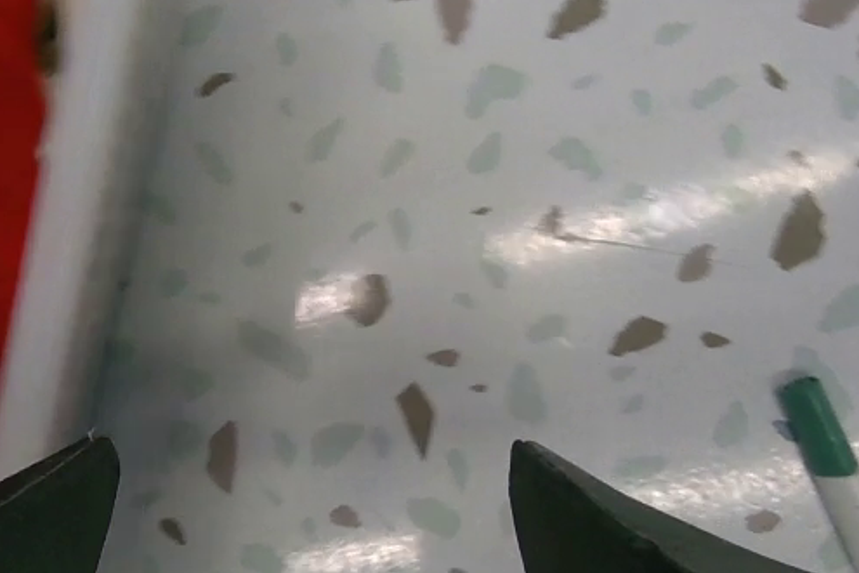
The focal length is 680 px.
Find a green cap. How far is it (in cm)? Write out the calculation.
Pixel: (825, 445)
Edges: (795, 381), (836, 475)
Size in pixels = √((836 - 795)² + (475 - 381)²) = 103 px
Real size ≈ 3.2 cm
Distance = focal length × real size / size in pixels = 680 × 3.2 / 103 = 21.1 cm
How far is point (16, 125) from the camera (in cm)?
14.3
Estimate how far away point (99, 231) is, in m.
0.186
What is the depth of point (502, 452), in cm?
23.6
